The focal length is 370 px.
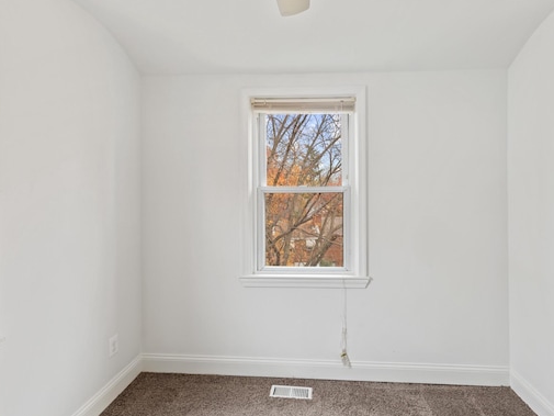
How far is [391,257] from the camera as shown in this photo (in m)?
2.45

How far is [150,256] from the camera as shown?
2695 mm

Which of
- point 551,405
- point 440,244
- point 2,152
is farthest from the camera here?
point 440,244

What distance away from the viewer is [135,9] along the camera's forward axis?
81.8 inches

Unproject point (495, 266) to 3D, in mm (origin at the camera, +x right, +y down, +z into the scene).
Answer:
(1434, 382, 2343)

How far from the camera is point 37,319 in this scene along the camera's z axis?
175cm

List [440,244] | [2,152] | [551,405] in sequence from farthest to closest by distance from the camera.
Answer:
[440,244] → [551,405] → [2,152]

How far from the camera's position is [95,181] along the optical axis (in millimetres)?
2181

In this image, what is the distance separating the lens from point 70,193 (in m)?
1.97

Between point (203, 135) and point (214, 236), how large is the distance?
0.71 m

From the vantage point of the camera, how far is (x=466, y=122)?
7.75 ft

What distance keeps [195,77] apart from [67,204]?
1.23 meters

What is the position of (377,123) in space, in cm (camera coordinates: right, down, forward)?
(68, -57, 246)

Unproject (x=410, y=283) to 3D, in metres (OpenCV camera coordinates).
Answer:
(0.90, 0.51, 2.43)

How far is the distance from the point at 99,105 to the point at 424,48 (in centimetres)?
195

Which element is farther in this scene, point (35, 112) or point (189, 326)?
point (189, 326)

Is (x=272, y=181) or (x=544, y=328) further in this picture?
(x=272, y=181)

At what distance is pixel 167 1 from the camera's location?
201cm

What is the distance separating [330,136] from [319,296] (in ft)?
3.71

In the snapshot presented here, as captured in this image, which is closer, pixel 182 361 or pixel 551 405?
pixel 551 405

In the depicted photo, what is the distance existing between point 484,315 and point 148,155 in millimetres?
2527

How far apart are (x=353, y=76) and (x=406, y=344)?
1.84 meters

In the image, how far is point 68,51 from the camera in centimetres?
195
